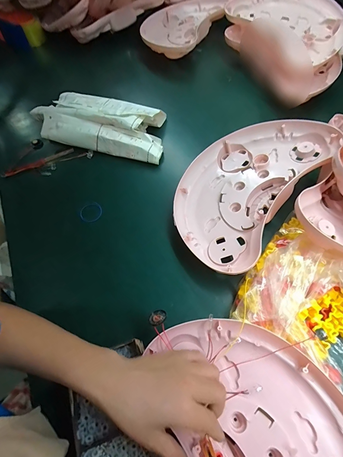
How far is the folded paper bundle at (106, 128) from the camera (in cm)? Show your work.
Endpoints: (30, 113), (162, 141)
Physical span ≈ 32.8 cm
Span in the image = √((162 − 30)² + (141 − 113)²) = 135 px
Focal length ≈ 250 px
Distance from the camera = focal length × physical span / span in the image = 250 × 32.8 / 135 = 60.7 cm
